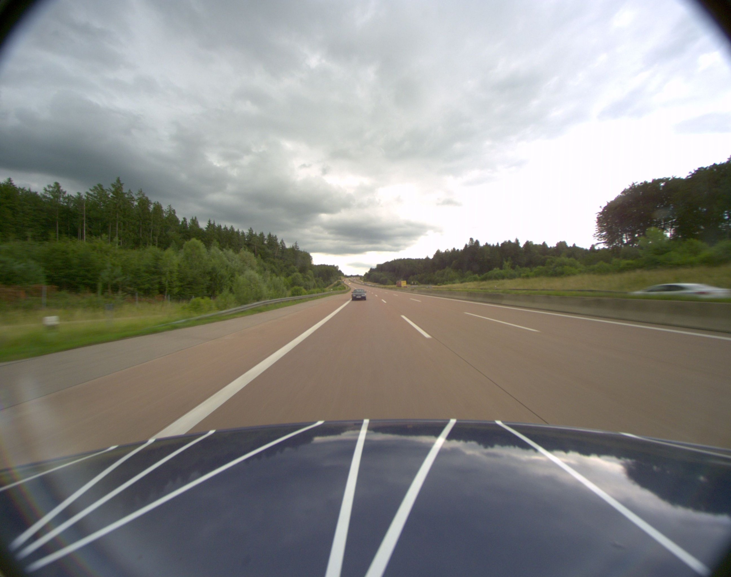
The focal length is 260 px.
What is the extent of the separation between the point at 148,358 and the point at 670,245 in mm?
55956

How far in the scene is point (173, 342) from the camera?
8.79 m

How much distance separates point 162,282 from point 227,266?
69.3ft

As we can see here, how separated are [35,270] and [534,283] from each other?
71.3m

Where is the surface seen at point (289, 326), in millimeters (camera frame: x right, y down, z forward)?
(-3481, 1580, 11583)

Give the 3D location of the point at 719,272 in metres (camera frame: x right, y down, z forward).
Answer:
(35.71, -1.95, 26.03)

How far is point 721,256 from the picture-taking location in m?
28.3

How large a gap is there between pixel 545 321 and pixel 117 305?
38.1 meters

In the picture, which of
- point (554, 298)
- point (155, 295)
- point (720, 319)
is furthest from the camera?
point (155, 295)

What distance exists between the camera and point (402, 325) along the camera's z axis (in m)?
10.9

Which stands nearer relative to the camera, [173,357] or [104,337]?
[173,357]

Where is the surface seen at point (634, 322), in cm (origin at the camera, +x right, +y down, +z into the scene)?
(989, 116, 948)

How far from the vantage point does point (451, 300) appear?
27173mm

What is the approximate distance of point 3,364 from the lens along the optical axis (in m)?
6.37

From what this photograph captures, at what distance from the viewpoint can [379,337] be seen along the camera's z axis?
337 inches

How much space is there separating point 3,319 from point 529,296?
117ft

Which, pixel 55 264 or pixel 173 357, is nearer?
pixel 173 357

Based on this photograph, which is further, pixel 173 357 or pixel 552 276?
pixel 552 276

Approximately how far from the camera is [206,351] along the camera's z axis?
283 inches

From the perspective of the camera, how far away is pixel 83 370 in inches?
230

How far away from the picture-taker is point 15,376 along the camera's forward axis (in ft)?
18.4

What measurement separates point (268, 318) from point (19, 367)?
9.01 meters

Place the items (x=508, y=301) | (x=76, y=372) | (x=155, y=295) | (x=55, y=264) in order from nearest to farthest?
(x=76, y=372) → (x=508, y=301) → (x=55, y=264) → (x=155, y=295)
